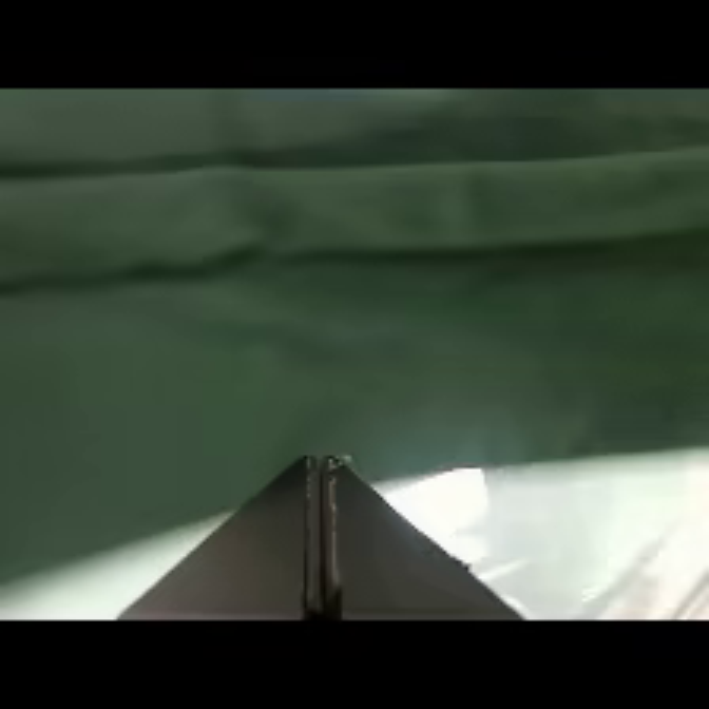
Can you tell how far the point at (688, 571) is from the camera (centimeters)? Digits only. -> 52.5
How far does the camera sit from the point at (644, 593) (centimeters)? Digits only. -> 49.0
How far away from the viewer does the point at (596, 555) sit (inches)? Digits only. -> 17.9
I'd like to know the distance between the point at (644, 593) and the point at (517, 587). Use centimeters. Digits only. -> 13.0
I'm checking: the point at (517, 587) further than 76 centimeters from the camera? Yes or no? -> no
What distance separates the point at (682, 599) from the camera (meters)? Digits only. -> 0.522
